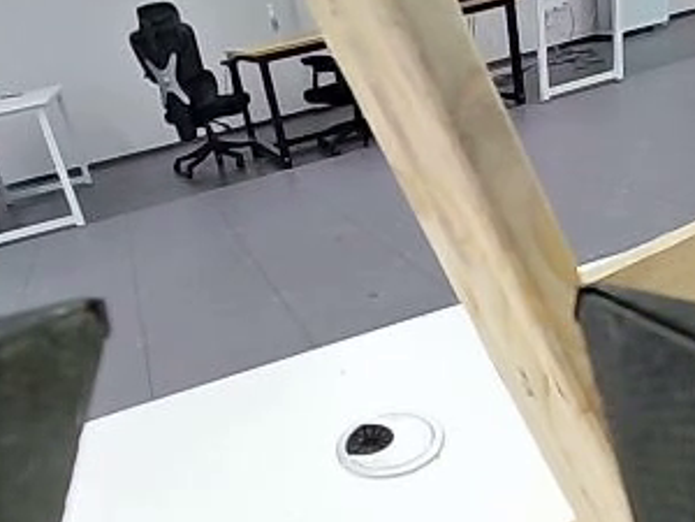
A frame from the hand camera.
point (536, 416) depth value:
8.3 inches
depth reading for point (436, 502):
13.9 inches
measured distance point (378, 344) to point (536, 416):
11.9 inches
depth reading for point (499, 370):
8.3 inches
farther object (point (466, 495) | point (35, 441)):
Point (466, 495)
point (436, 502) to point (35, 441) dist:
12.0 inches
